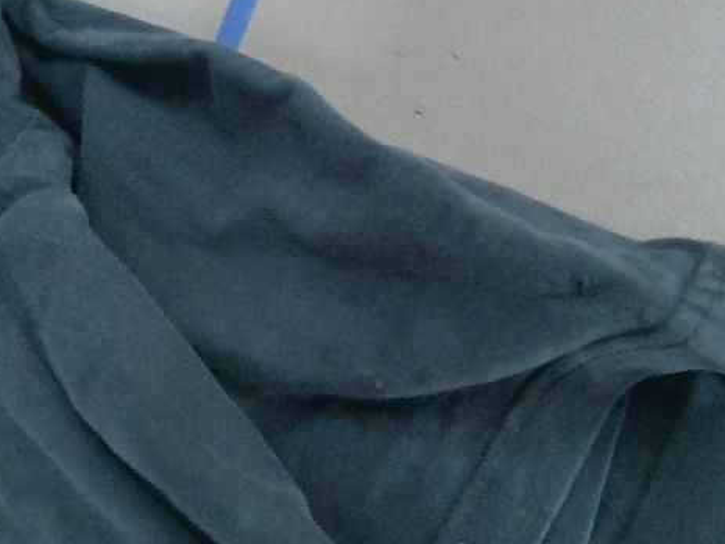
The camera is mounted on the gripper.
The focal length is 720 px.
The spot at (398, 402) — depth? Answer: 19.7 cm
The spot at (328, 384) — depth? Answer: 19.2 cm
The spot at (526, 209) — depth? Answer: 19.7 cm
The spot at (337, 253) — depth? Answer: 19.4 cm
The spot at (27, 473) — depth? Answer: 17.8 cm
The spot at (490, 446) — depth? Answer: 19.4 cm
